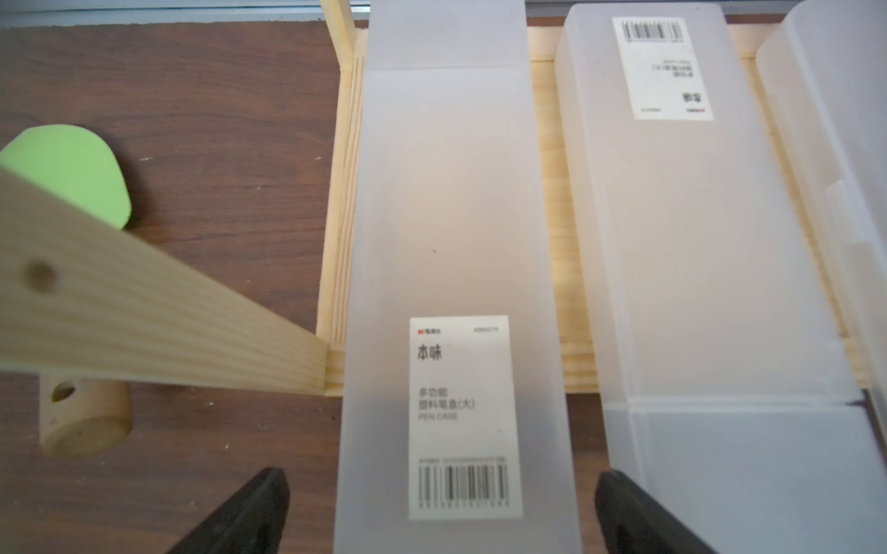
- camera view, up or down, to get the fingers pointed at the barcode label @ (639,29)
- Camera frame says up.
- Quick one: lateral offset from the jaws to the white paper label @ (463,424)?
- 6 millimetres right or so.
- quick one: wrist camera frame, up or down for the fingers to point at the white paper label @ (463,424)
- It has to go up to point at the white paper label @ (463,424).
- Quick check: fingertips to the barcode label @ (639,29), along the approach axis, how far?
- That'd be 114 millimetres.
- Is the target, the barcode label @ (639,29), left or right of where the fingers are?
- Going by the photo, right.
